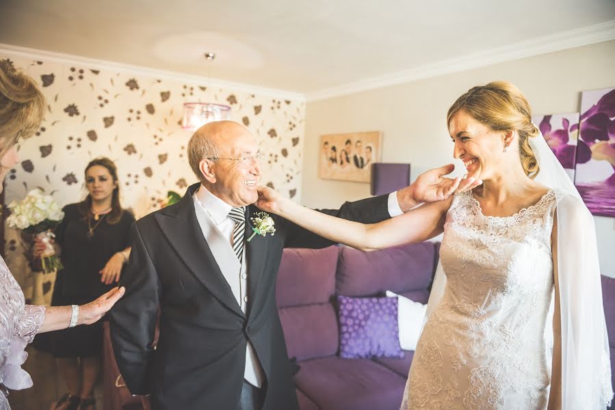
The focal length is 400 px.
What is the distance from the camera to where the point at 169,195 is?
4.27m

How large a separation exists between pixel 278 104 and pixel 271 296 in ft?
14.4

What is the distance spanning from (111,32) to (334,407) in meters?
3.25

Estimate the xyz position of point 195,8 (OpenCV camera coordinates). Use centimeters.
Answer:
(-75, -132, 265)

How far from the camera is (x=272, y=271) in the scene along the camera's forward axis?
1.58m

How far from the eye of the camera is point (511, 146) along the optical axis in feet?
4.74

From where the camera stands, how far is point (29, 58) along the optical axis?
3904mm

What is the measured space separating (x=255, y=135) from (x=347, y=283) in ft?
10.1

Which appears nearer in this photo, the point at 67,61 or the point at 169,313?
the point at 169,313

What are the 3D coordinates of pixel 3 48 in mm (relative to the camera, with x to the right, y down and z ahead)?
(-2861, -1472, 3730)

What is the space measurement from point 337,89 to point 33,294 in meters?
4.11

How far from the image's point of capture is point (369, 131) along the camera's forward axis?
184 inches

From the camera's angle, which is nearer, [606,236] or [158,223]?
[158,223]

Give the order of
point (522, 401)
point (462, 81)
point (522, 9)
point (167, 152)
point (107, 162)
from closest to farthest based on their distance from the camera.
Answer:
point (522, 401), point (522, 9), point (107, 162), point (462, 81), point (167, 152)

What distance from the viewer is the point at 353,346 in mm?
2721

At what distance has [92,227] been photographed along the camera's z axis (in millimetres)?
2797

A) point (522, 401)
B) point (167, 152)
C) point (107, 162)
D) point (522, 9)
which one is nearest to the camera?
point (522, 401)

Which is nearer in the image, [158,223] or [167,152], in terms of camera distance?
[158,223]

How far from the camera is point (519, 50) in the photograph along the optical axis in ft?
10.5

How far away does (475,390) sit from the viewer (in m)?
1.33

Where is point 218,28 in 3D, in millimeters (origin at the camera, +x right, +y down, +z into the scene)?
(-681, -1354, 3033)

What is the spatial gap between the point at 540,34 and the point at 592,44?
35 cm

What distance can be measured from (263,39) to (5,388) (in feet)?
9.39
